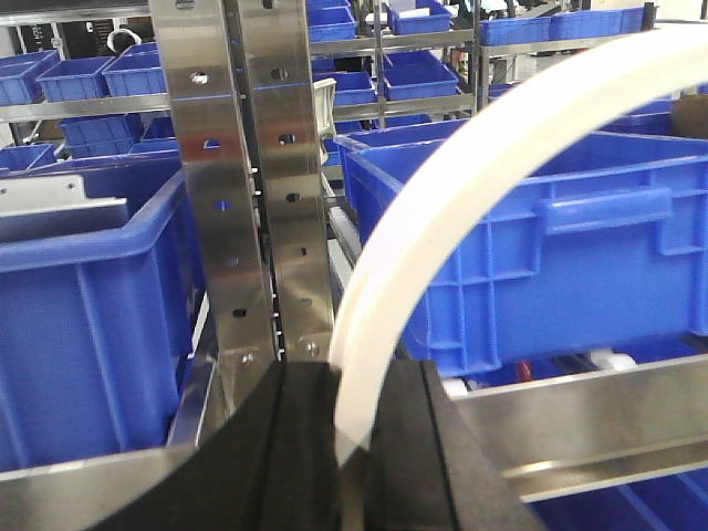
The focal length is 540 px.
If I'm looking through this camera, how far away is the surface at (x=592, y=240)?
A: 0.113 m
B: 0.439 m
C: 0.057 m
D: 0.223 m
B
Is the surface at (x=547, y=125) nearer than 0.05 m to the camera or not?
A: Yes
B: No
B
distance from camera to the surface at (x=364, y=458)?
A: 0.092 m
B: 0.176 m
A
What is the depth value of the surface at (x=616, y=268)?
A: 0.225 m
B: 0.635 m
C: 0.318 m
D: 0.449 m
D
